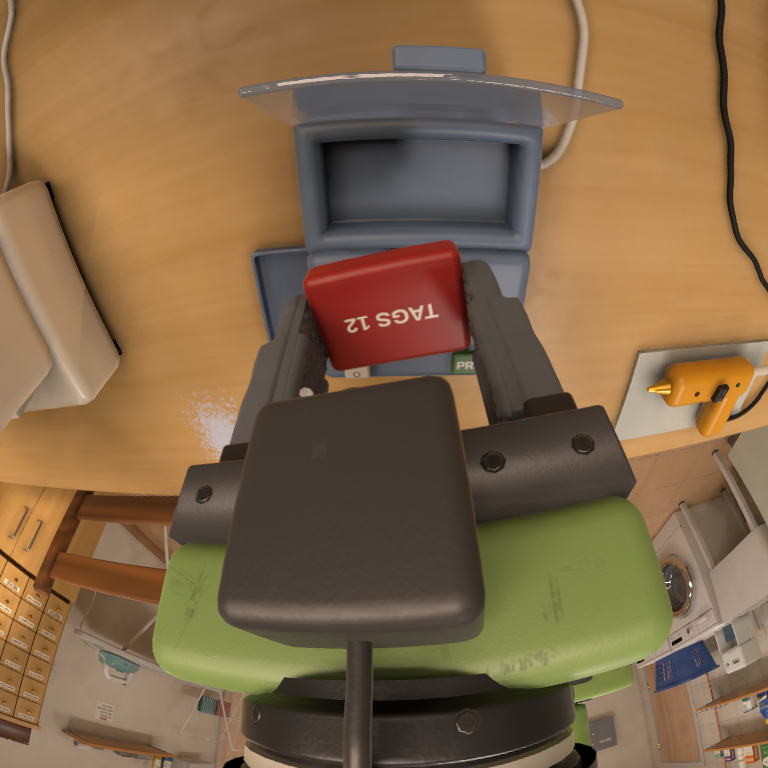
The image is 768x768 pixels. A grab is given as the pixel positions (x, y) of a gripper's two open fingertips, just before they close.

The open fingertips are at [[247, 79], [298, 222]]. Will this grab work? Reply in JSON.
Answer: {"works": false, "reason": "off_balance"}

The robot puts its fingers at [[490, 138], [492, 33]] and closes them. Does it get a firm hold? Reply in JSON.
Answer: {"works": true}

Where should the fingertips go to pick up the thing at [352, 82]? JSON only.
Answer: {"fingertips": [[430, 32], [430, 128]]}

